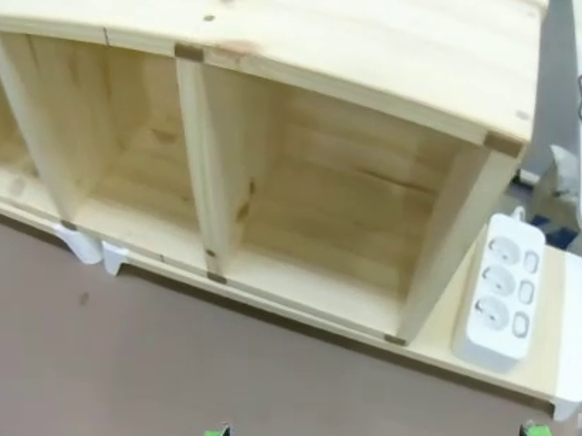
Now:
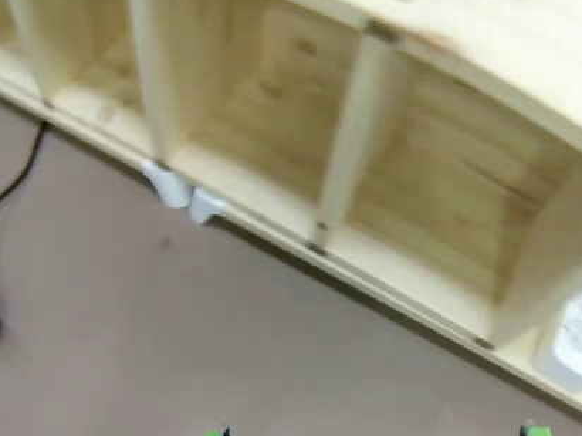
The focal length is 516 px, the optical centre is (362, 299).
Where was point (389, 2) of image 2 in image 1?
[196, 24]
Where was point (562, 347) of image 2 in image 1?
[477, 328]
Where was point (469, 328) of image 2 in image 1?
[377, 328]
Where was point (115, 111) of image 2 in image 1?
[26, 183]
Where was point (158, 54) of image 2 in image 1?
[37, 121]
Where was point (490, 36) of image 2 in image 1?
[292, 31]
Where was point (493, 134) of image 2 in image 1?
[373, 134]
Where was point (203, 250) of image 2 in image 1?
[120, 298]
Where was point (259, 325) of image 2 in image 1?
[179, 361]
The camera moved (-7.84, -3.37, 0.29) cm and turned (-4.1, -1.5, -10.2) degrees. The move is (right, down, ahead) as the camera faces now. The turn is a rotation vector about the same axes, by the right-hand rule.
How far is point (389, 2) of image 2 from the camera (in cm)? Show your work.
In image 1: (196, 24)
Lens distortion: too large to triangulate
Depth ≈ 26.0 cm
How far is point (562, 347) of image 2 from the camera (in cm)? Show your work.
In image 1: (477, 328)
Lens distortion: too large to triangulate
Depth ≈ 49.2 cm
